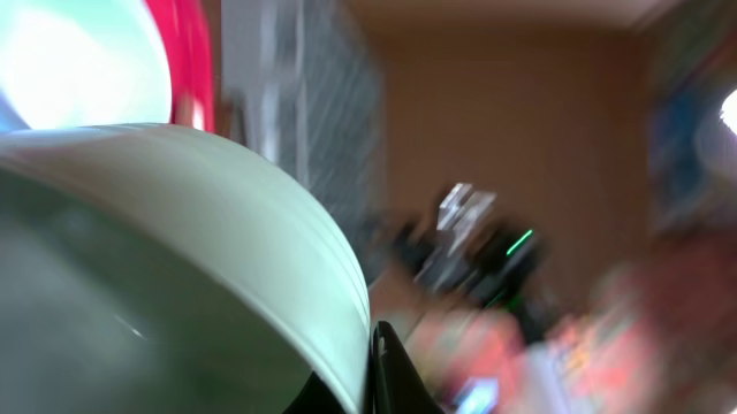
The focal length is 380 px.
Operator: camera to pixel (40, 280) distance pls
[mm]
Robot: about 101 mm
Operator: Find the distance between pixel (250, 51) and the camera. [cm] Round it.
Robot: about 45 cm
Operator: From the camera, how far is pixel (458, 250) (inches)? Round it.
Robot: about 19 in
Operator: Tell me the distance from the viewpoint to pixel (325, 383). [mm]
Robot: about 62 mm
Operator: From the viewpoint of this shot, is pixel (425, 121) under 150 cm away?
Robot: yes
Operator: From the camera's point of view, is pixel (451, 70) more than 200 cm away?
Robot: no
